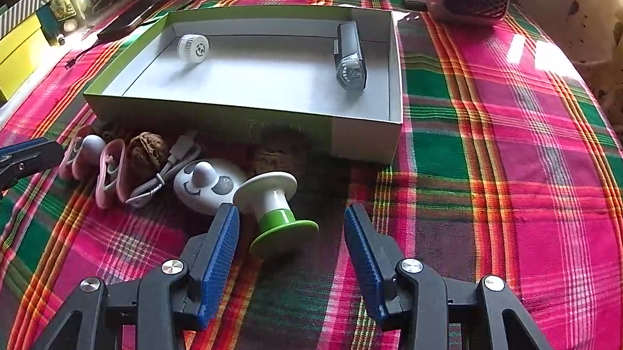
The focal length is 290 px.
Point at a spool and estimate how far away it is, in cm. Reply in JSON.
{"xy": [263, 195], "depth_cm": 13.3}
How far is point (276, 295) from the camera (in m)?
0.124
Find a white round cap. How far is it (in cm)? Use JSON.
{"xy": [193, 47], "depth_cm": 24.7}
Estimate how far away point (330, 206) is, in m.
0.154
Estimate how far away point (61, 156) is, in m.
0.160
